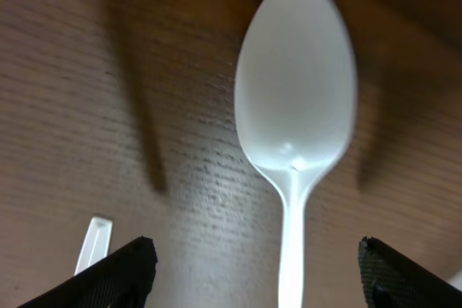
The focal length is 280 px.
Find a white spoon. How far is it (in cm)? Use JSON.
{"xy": [295, 79], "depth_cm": 8.5}
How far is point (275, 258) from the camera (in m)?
0.128
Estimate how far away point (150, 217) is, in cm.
11.2
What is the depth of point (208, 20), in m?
0.075
